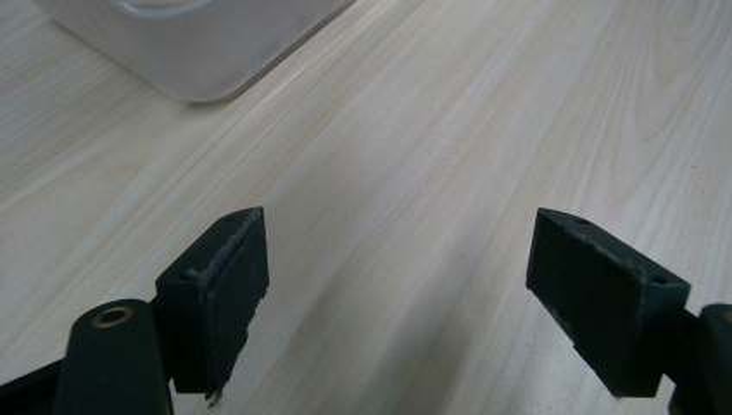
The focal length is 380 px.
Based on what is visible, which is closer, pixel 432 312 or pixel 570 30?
pixel 432 312

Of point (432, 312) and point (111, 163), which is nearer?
point (432, 312)

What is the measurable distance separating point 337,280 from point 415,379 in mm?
41

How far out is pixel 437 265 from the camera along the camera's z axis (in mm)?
135

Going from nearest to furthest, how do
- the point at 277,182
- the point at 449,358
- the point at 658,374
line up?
the point at 658,374, the point at 449,358, the point at 277,182

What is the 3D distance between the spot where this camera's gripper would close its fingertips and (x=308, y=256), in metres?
0.039

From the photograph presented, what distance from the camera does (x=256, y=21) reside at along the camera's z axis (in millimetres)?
149

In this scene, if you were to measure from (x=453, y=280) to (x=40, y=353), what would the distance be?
13.7 cm

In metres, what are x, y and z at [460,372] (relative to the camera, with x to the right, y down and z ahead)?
(0.030, 0.052, 0.119)

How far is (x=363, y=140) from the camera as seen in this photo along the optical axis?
161 mm

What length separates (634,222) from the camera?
0.475 ft

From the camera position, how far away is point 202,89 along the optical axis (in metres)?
0.155

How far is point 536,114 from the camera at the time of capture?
0.170m

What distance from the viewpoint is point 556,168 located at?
0.156 meters

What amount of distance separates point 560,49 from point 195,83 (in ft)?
0.578

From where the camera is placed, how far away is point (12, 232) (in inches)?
5.42

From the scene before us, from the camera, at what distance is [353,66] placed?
0.182 m

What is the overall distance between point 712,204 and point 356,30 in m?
0.176

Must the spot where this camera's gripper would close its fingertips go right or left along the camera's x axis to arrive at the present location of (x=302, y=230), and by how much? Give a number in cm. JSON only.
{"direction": "left", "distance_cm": 3.3}

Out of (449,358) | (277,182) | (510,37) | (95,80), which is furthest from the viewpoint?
(510,37)

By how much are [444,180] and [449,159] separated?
0.011 metres

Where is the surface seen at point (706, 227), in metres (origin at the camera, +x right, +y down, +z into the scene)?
(0.132, 0.008, 0.144)

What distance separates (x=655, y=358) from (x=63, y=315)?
163mm

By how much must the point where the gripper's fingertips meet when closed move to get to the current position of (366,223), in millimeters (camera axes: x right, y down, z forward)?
(-9, -1, 29)

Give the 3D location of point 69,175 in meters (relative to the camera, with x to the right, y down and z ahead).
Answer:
(-0.119, -0.013, 0.149)

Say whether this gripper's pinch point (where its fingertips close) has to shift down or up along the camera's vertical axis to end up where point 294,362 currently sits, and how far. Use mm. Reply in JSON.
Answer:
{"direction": "down", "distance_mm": 42}
